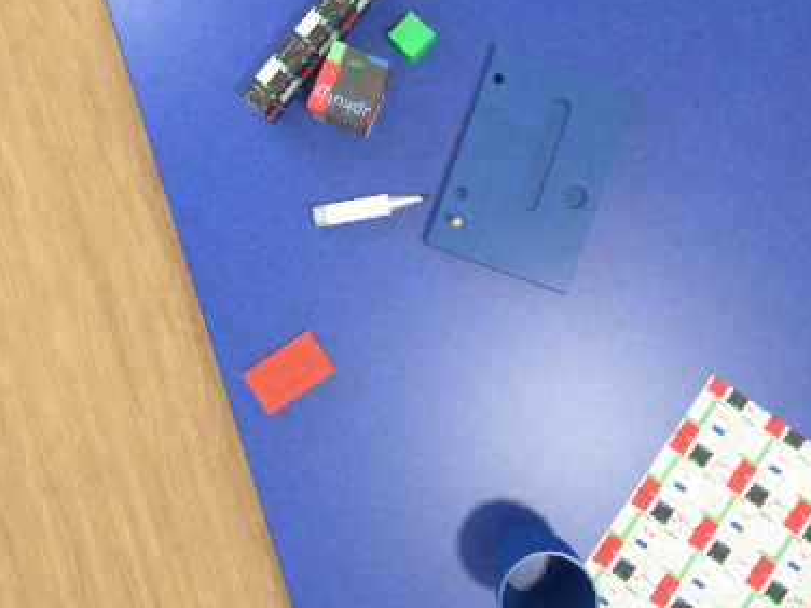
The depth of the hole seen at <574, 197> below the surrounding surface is 0.9 centimeters.
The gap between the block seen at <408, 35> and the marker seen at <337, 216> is 11.9 centimeters.
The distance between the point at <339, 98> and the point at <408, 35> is 8.9 centimeters.
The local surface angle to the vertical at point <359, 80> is 90°.
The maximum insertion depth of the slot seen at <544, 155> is 0.8 centimeters.
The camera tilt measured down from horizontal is 89°.
